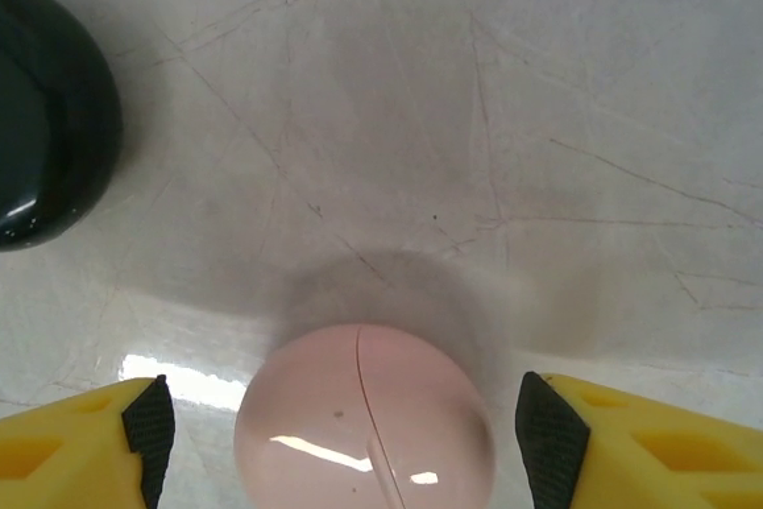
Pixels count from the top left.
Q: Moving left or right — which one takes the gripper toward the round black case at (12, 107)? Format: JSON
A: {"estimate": "left"}
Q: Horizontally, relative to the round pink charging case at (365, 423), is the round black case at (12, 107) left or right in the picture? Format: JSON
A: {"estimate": "left"}
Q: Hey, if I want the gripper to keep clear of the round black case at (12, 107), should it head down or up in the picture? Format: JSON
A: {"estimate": "down"}
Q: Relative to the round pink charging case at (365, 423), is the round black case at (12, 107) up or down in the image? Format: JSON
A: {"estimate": "up"}
